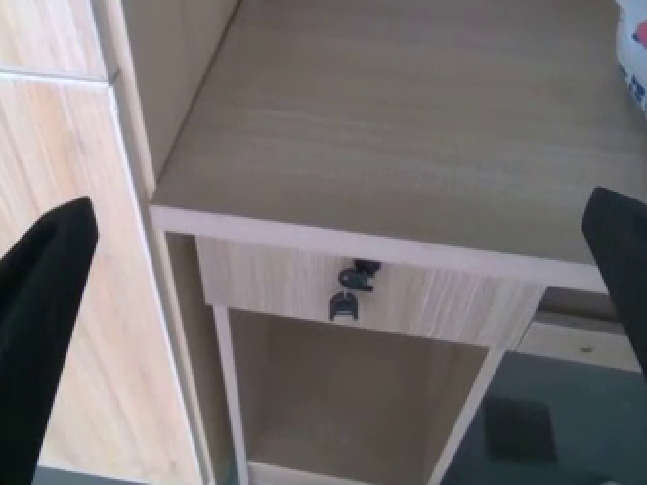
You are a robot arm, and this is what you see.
How far away from the viewer does the spot at (591,409) sit? Use cm. Number only.
113.1
Is the spot at (202,59) more than 92 centimeters from where the picture was taken?
no
Would you say the spot at (42,88) or the spot at (460,261) is farther from the camera?
spot at (460,261)
what is distance of the spot at (413,171) to the camera
Use cm. Number only.
52.4
Camera-to-spot at (630,180) range? Use cm. Number only.
53.3
please estimate depth for the spot at (167,87)
Use cm. Number only.
48.7
Between the spot at (167,87) and the spot at (413,171), what's the distance? Use cm. Number only.
20.1
